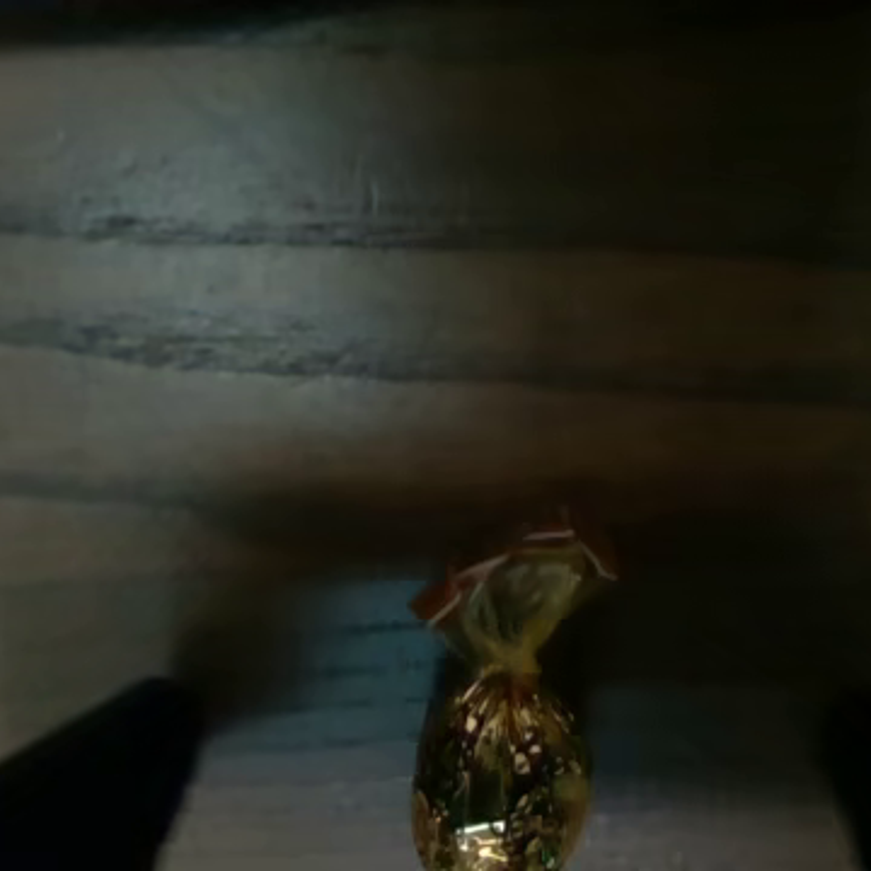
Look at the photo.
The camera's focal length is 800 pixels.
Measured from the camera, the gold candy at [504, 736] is 3 inches away.
